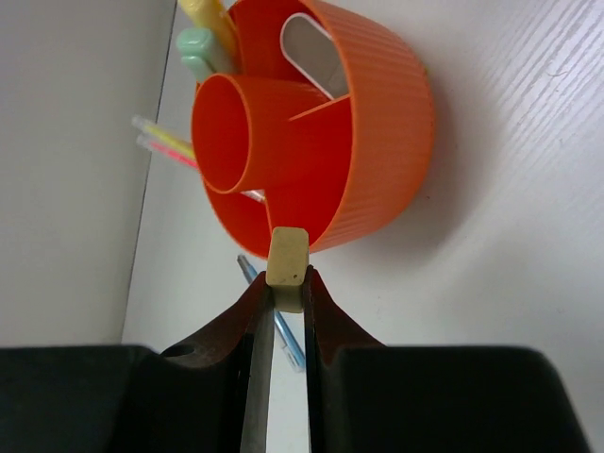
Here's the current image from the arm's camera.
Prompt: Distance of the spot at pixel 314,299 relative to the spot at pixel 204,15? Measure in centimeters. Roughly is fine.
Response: 16

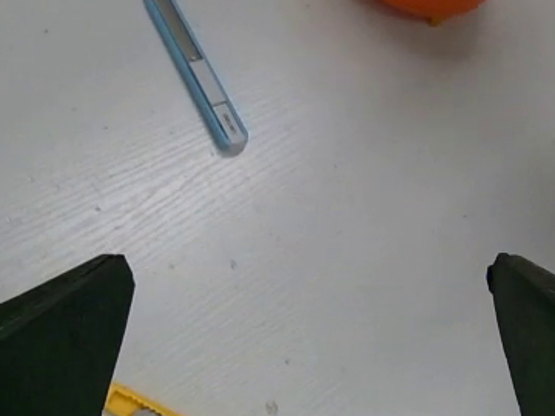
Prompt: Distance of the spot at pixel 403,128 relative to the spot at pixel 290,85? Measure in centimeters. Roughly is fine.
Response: 9

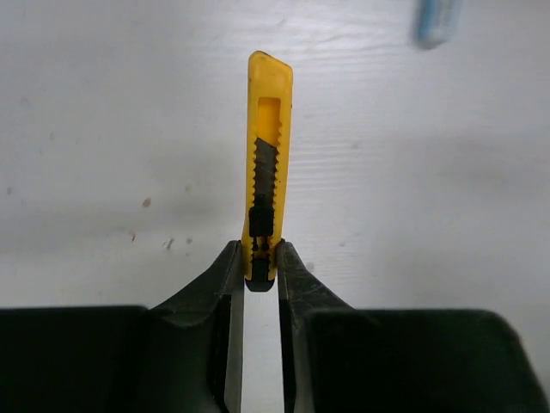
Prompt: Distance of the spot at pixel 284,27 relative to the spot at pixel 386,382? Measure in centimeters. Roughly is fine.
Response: 18

